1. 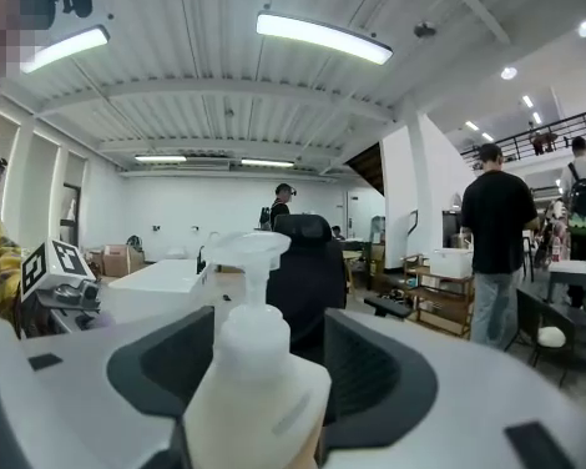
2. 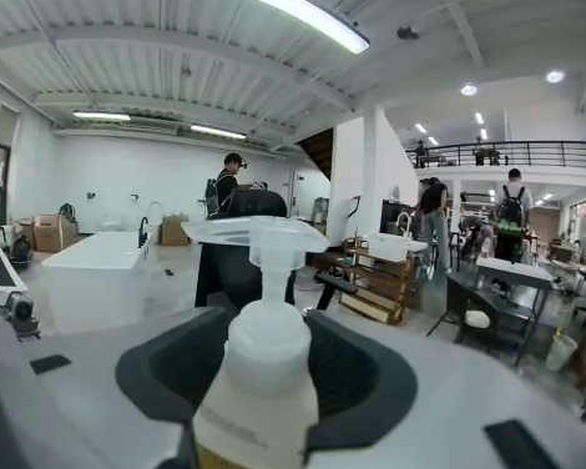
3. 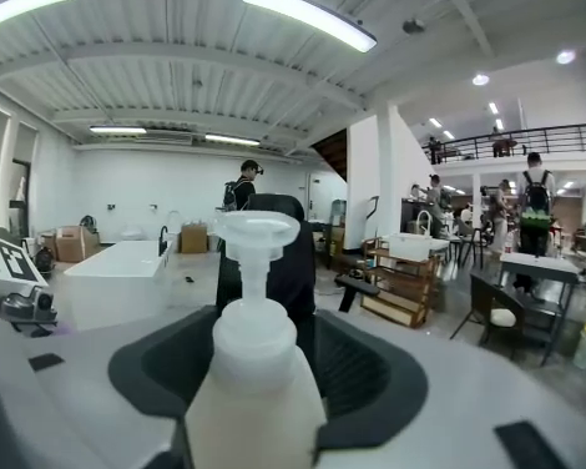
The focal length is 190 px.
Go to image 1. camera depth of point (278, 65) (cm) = 168
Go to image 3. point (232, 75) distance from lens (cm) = 200
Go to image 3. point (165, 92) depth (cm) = 210
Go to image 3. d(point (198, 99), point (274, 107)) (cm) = 137
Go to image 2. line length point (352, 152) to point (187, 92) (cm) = 319
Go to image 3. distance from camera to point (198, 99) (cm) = 247
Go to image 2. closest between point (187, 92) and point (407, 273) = point (407, 273)
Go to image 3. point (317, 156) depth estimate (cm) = 542
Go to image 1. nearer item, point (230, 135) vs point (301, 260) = point (301, 260)
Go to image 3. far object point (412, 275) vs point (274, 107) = point (274, 107)
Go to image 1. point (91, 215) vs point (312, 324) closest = point (312, 324)
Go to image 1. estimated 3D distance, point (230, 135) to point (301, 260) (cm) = 335
